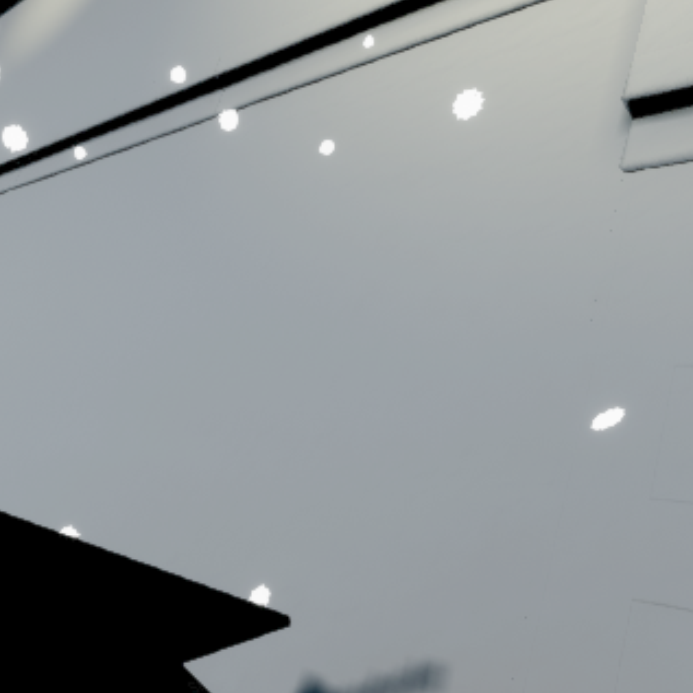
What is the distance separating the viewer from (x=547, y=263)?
5.24 metres

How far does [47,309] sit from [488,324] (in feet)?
21.3

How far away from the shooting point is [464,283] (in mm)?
5549

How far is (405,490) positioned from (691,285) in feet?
7.10

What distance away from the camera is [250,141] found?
27.3 ft

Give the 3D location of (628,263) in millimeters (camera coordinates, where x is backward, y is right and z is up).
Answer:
(-4899, 1801, 499)

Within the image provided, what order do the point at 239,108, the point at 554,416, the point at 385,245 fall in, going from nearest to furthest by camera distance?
the point at 554,416 < the point at 385,245 < the point at 239,108

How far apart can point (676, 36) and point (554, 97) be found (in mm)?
942

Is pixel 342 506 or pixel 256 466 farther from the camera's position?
pixel 256 466

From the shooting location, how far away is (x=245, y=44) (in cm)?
882

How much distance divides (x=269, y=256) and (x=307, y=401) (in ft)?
6.09

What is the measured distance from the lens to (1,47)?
51.2ft

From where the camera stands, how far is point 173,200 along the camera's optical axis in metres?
8.70

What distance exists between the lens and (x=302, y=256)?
6781 millimetres

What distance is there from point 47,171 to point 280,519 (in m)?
8.45

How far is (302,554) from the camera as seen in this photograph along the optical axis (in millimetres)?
5051

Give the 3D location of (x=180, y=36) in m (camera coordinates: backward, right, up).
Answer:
(-10.17, -2.36, 4.22)

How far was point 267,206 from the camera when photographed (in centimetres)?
749

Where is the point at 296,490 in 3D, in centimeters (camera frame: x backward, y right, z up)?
(-539, -41, -115)

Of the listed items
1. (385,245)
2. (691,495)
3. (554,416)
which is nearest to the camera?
(691,495)

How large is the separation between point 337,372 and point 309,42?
4.25 metres

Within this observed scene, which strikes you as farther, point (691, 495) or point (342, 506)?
point (342, 506)

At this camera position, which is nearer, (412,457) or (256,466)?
(412,457)
